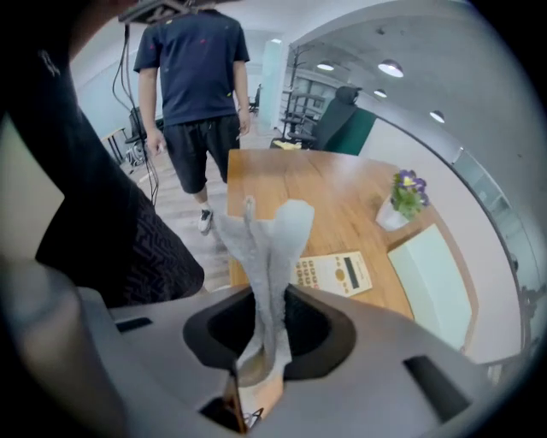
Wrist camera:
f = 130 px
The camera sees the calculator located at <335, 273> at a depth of 189 mm.
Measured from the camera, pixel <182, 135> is 501 mm away.
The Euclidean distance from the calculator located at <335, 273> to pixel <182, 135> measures 815 mm.
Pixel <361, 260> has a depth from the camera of 204 mm.
